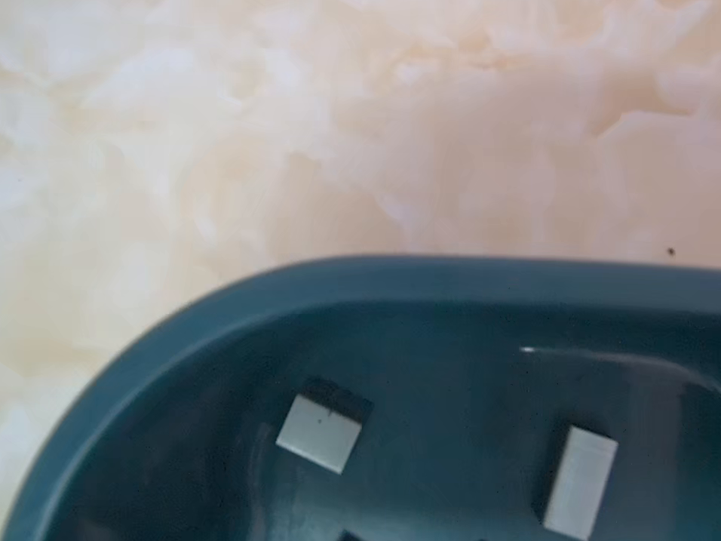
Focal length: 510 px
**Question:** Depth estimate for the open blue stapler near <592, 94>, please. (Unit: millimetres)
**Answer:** I don't see the open blue stapler anywhere in the frame.

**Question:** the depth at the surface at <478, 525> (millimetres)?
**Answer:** 123mm.

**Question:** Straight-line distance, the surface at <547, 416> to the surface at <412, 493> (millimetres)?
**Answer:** 38mm.

